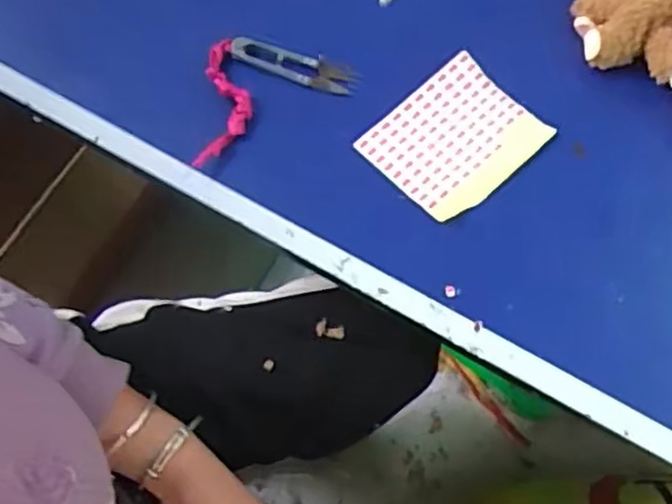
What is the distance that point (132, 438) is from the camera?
484 millimetres

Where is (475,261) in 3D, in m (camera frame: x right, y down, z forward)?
(0.099, 0.007, 0.504)

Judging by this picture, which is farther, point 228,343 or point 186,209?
point 186,209

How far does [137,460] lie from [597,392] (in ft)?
1.034

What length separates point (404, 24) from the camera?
0.910 m

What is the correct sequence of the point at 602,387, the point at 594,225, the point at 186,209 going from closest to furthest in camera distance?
1. the point at 602,387
2. the point at 594,225
3. the point at 186,209

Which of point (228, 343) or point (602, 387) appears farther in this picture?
point (228, 343)

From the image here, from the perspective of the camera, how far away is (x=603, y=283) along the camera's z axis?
0.502m

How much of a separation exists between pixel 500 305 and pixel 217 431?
240 millimetres

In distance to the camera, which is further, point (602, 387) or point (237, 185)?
point (237, 185)

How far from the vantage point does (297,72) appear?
55.7 cm

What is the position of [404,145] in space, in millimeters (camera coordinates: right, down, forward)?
(52, -82, 541)

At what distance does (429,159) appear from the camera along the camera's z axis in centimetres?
53.7

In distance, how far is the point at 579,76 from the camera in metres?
0.586

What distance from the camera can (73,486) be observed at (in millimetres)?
304

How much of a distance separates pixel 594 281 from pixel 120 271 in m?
0.606

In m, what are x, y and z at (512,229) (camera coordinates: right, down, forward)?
(0.129, -0.016, 0.515)

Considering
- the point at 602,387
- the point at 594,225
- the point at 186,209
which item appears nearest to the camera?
the point at 602,387

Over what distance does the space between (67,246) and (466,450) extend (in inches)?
23.04

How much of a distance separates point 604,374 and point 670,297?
0.262 ft

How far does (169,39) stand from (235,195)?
53.9 centimetres

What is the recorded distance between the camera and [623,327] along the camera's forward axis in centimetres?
48.9

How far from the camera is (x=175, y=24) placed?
3.160ft
